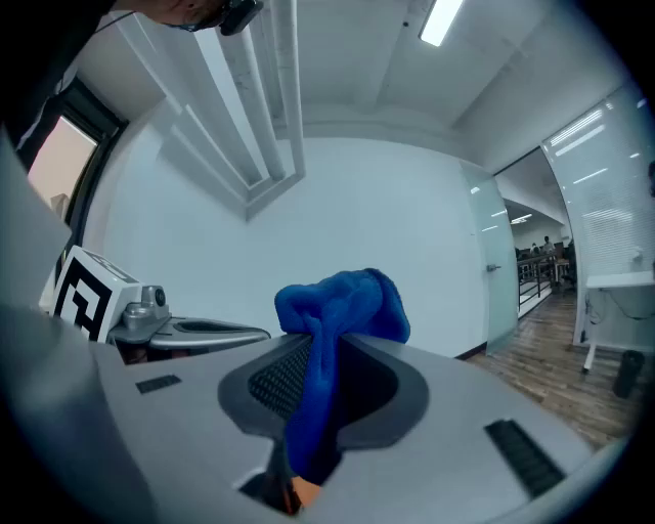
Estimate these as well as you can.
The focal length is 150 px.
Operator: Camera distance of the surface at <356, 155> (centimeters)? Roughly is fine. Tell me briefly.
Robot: From the lens, the surface at <356, 155> is about 142 centimeters away.
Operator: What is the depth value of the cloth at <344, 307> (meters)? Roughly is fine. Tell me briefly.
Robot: In this image, the depth of the cloth at <344, 307> is roughly 0.11 meters.
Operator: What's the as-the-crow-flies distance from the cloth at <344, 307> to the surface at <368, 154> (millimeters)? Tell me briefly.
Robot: Straight-line distance, the cloth at <344, 307> to the surface at <368, 154>: 1806 millimeters.
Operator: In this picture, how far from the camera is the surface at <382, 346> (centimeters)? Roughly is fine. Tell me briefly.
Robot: The depth of the surface at <382, 346> is 8 centimeters.
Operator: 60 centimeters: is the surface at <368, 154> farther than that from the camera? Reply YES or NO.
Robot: YES.
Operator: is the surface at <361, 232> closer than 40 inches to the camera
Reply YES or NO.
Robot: NO.
